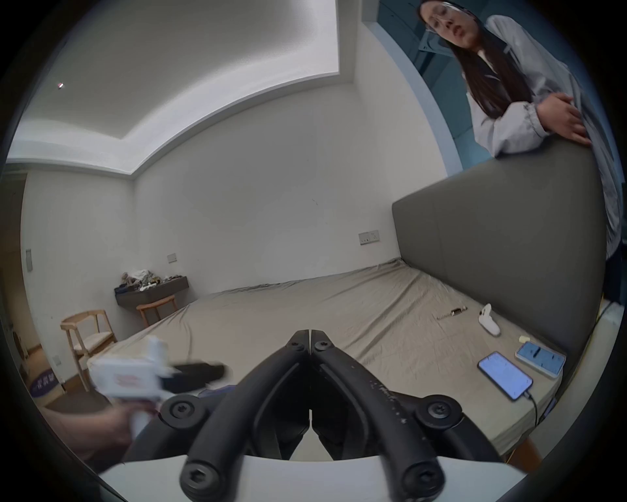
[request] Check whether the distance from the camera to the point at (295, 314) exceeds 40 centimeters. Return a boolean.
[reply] true
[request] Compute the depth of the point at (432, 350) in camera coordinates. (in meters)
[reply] 0.409 meters
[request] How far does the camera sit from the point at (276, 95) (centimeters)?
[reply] 142.5 centimeters
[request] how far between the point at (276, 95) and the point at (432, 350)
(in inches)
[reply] 88.4 inches
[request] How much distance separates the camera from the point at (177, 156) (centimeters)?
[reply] 166.5 centimeters
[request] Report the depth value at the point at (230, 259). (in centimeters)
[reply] 171.1 centimeters
